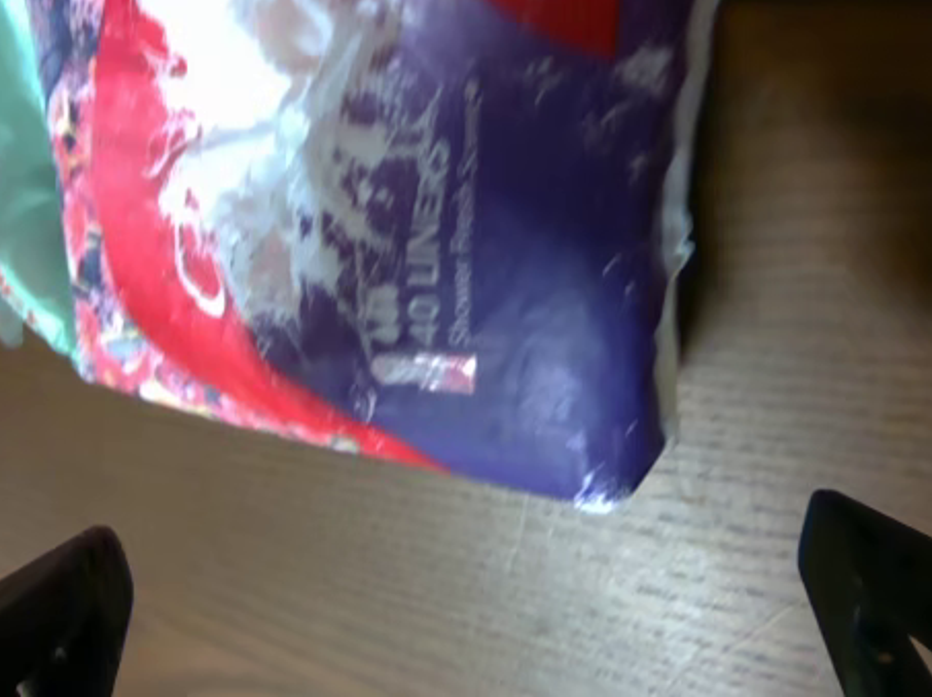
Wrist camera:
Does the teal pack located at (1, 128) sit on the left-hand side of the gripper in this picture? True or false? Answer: true
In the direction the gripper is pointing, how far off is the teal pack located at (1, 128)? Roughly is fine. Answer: 3 in
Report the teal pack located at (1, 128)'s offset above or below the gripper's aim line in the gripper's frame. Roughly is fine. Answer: up by 2 in
